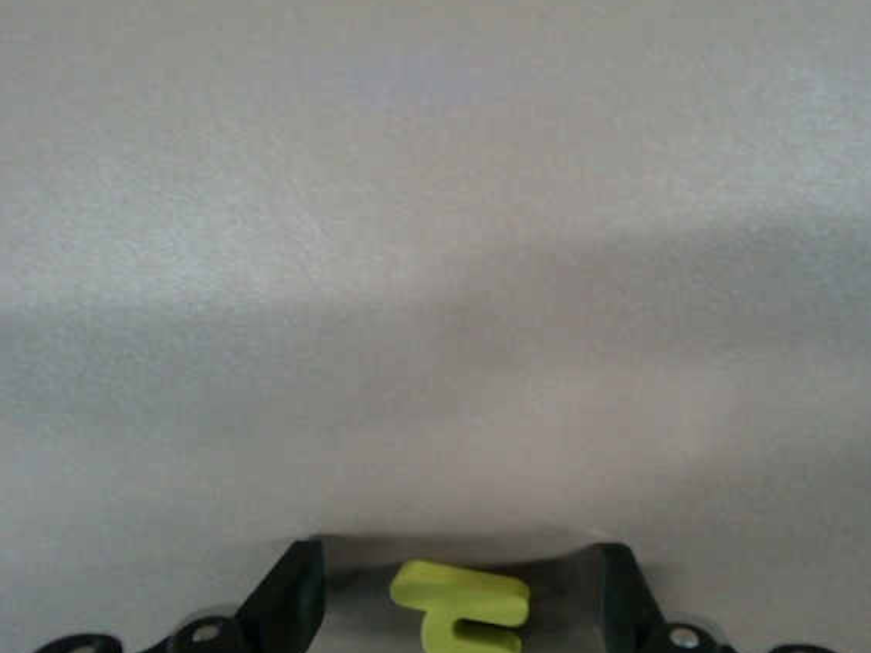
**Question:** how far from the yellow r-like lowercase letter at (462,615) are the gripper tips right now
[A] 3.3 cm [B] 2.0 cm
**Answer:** [B] 2.0 cm

